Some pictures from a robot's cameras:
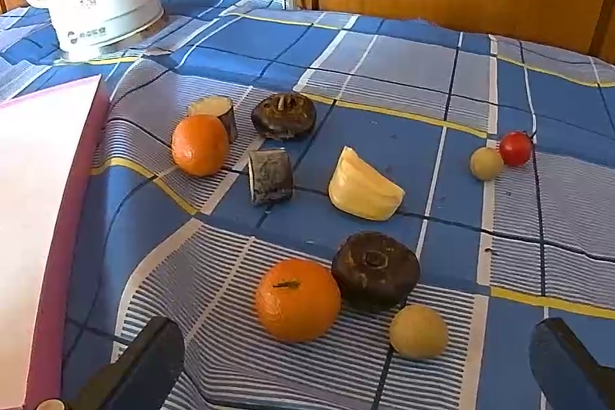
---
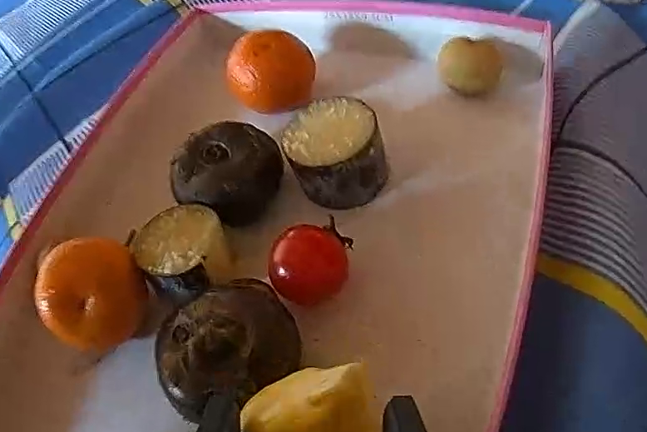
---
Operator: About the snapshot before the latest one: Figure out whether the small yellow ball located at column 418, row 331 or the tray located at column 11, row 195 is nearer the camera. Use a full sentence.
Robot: In the comparison between the tray located at column 11, row 195 and the small yellow ball located at column 418, row 331, the closer to the camera is the small yellow ball.
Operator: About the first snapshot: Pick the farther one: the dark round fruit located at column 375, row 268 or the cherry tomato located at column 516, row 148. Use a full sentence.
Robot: Looking at the dark round fruit located at column 375, row 268 and the cherry tomato located at column 516, row 148, the one further back is the cherry tomato.
